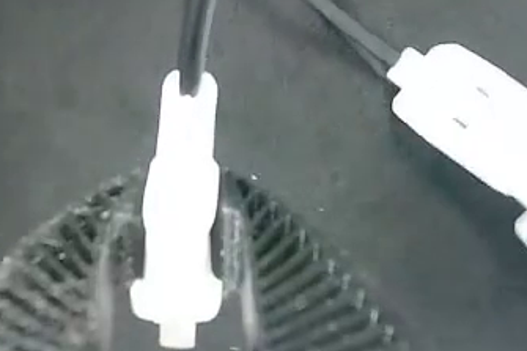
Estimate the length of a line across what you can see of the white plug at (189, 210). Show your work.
True span ≈ 1.3 cm
Endpoints: (142, 210), (216, 210)
Apparent span = 216 - 142 = 74 px
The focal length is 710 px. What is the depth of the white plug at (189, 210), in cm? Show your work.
Depth = focal length · true span / apparent span = 710 · 1.3 / 74 = 12.5 cm
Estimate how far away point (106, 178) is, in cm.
23.4
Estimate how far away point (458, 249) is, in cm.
24.1
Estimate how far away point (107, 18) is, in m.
0.234
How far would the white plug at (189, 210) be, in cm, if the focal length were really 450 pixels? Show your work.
Depth = focal length · true span / apparent span = 450 · 1.3 / 74 = 7.9 cm
